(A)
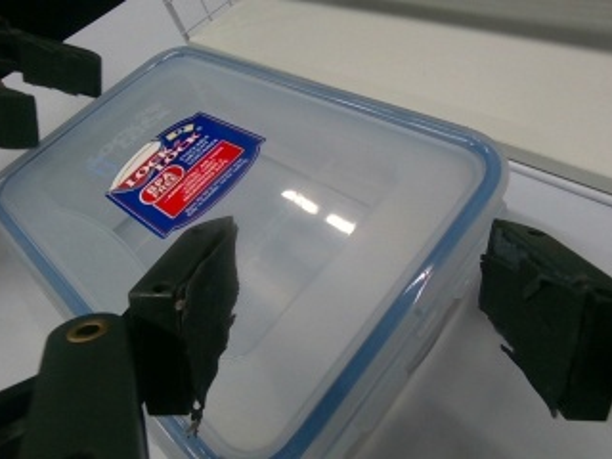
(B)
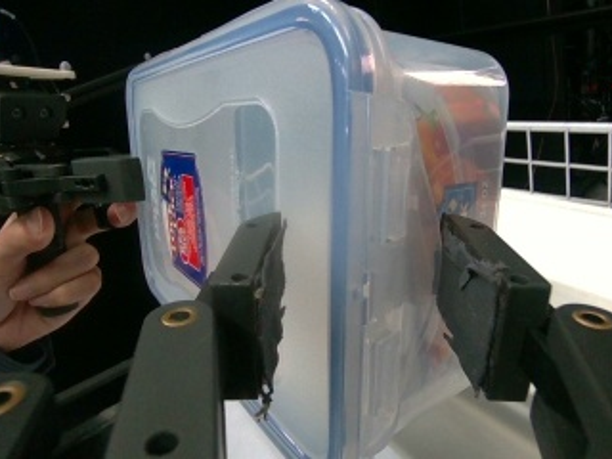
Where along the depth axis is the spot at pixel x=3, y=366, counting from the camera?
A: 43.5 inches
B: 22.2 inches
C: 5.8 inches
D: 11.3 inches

D

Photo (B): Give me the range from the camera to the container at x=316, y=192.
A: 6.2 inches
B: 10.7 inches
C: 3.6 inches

C

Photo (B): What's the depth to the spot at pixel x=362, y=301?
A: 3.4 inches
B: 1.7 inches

A

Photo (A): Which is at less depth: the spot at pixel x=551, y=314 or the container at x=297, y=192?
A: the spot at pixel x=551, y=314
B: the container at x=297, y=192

A

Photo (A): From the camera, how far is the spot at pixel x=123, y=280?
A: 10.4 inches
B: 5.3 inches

B

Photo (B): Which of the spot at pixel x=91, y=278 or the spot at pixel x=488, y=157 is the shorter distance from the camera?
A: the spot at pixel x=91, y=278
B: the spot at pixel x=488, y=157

B

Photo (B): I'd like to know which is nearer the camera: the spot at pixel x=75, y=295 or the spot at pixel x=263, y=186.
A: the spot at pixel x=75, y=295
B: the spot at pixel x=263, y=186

B

